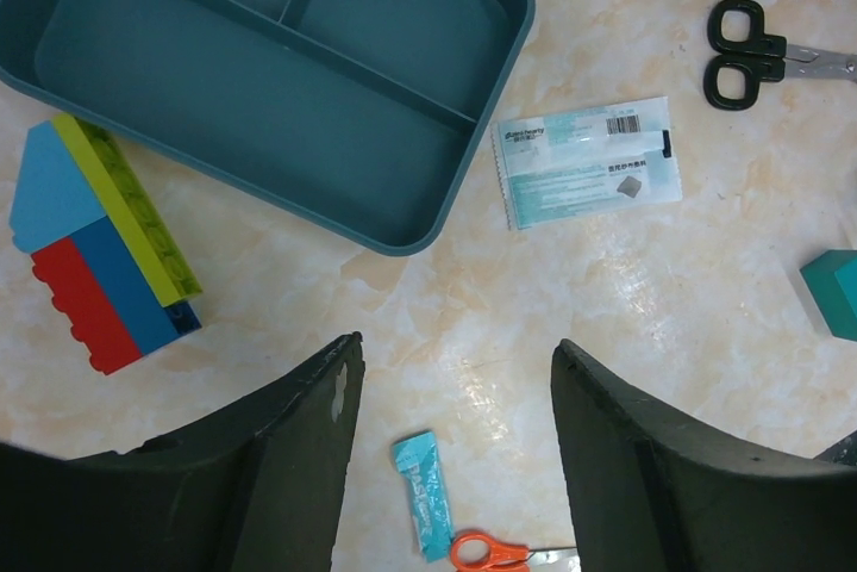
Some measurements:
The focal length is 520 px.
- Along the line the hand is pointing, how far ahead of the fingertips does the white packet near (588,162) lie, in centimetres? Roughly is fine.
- about 16 centimetres
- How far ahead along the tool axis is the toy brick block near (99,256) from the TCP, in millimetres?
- about 78 millimetres
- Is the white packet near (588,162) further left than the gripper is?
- no
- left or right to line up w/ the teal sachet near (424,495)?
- left
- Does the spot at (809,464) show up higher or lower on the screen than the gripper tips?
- lower
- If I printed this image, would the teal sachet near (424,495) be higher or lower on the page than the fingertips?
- lower
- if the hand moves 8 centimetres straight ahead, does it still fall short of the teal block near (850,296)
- yes
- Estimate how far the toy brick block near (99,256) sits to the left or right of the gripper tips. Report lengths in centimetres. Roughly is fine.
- 16 centimetres to the left
